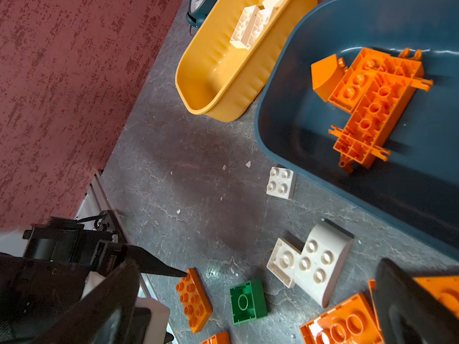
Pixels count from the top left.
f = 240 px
left or right from the fingertips to the white block seen at <326, 246>: Right.
forward fingertip travel left to the green brick seen at <248, 300>: 0.091 meters.
end effector tip to the yellow tray seen at <207, 86> distance: 0.387 meters.
jaw alignment to the green brick seen at <248, 300>: Left by 0.005 meters, down by 0.161 meters.
distance camera to the white block seen at <326, 246>: 0.216 meters.
